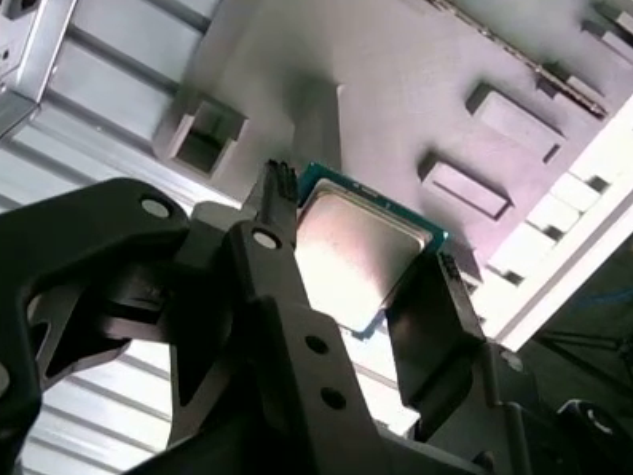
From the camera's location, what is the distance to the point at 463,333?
0.410 ft

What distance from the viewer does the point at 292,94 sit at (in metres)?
0.357

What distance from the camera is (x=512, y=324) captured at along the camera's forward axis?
17.50 inches

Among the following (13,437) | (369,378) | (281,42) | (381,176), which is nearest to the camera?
(13,437)

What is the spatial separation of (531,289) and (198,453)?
39.2 centimetres

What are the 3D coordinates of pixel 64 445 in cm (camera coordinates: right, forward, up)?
(-20.7, 50.1, -17.1)

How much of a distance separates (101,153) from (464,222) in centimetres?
22.6

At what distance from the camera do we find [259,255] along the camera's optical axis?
105mm

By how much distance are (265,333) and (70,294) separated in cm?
2.9

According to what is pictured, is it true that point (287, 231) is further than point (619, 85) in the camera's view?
No

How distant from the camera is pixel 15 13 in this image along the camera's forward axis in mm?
292

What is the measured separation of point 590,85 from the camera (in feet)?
1.163

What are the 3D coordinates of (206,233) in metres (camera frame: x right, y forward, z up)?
(-0.020, 0.116, 0.001)

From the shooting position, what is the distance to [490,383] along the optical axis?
11.0cm

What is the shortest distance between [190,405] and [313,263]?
54 mm

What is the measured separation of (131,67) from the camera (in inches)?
14.03

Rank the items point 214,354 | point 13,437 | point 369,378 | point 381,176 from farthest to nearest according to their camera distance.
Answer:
point 369,378 → point 381,176 → point 214,354 → point 13,437

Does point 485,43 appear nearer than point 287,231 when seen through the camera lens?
No

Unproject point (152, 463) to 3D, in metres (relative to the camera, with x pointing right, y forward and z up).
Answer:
(-0.018, 0.069, -0.025)

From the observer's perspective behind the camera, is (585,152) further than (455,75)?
Yes

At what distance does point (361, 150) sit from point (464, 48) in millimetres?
78

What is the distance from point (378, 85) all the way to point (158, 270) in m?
0.273

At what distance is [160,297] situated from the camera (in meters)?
0.106
